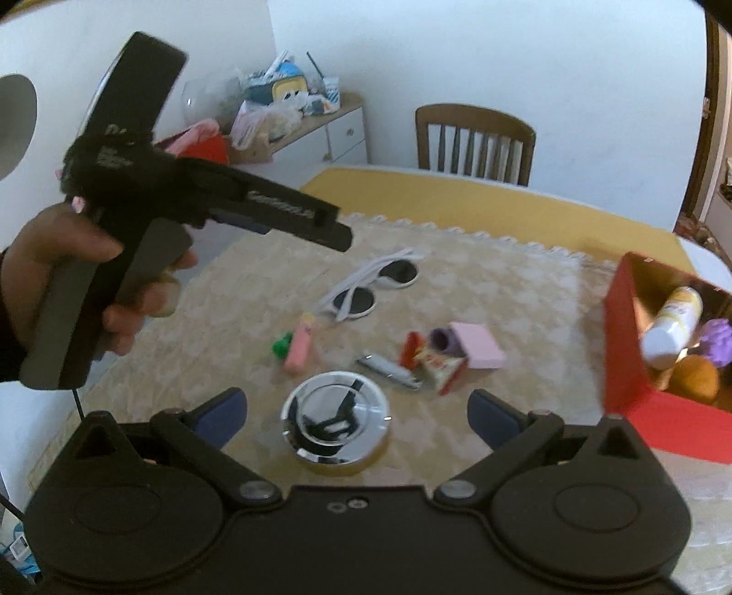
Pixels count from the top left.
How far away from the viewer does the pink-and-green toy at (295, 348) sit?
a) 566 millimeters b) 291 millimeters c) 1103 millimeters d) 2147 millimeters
b) 291 millimeters
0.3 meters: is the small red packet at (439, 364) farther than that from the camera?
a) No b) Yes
a) No
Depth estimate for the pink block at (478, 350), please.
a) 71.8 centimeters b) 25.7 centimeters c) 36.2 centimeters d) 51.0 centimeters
b) 25.7 centimeters
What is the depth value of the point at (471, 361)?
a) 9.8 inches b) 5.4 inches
a) 9.8 inches
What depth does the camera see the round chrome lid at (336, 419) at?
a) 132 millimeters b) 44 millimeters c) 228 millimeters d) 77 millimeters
c) 228 millimeters
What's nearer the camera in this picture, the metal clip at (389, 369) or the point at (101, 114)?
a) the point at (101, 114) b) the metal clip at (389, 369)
a) the point at (101, 114)
